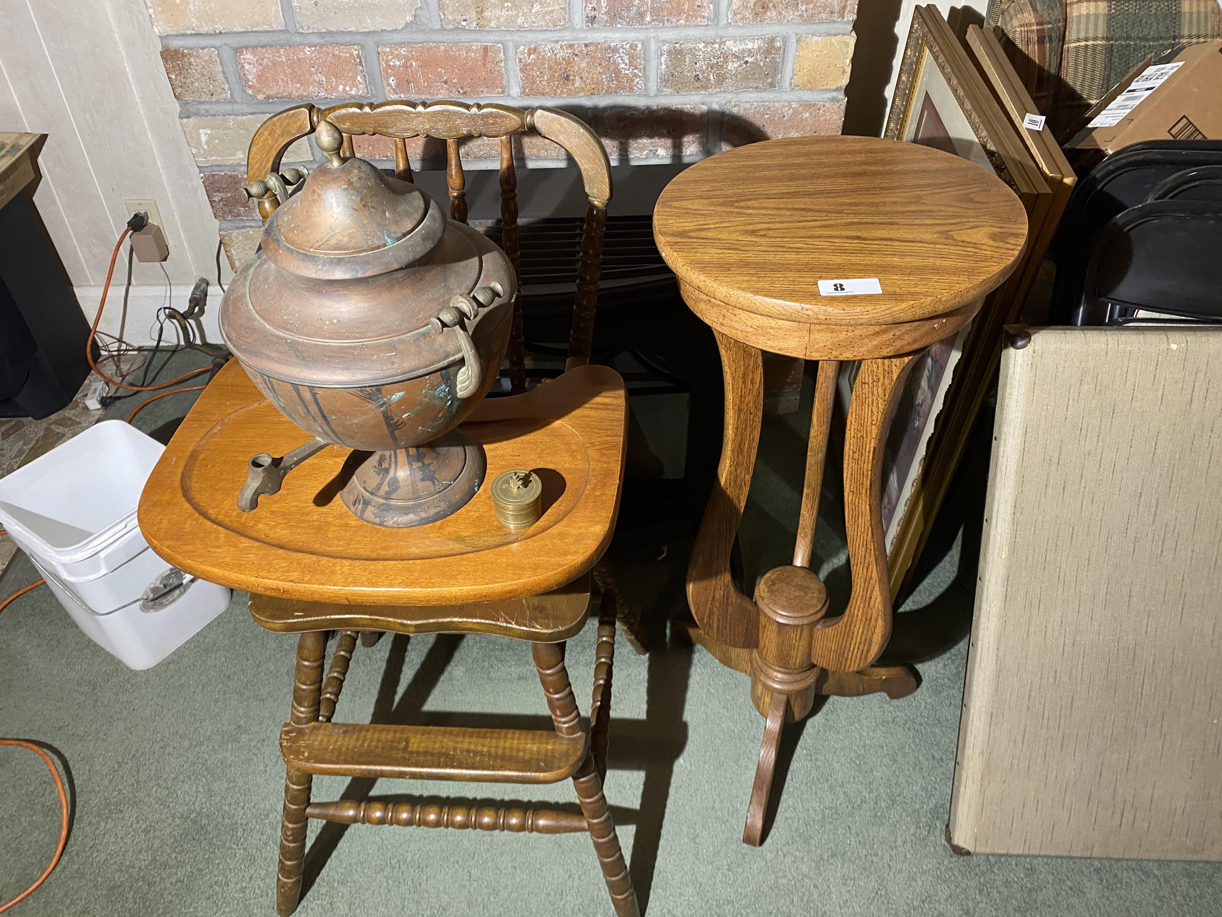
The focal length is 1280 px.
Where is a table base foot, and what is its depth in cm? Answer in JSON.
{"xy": [825, 681], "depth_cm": 169.1}
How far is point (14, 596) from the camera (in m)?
1.908
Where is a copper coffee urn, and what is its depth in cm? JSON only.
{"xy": [374, 337], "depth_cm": 113.2}
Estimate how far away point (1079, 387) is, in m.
1.372
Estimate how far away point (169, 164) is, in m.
2.153
